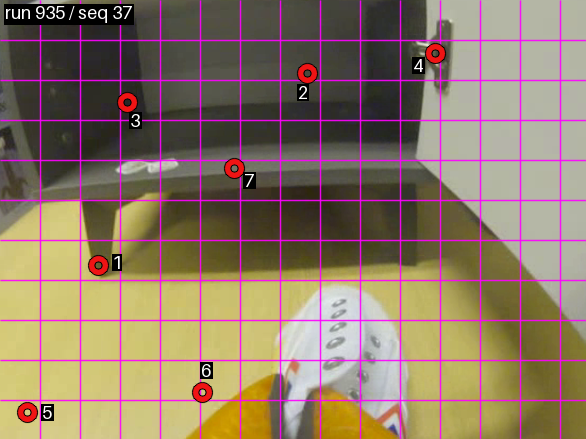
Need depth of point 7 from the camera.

~27.9 centimeters

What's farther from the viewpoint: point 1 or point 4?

point 1

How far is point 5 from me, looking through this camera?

~19.1 centimeters

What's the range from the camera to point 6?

~23.4 centimeters

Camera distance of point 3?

~45.2 centimeters

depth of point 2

~51.0 centimeters

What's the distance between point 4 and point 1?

~40.5 centimeters

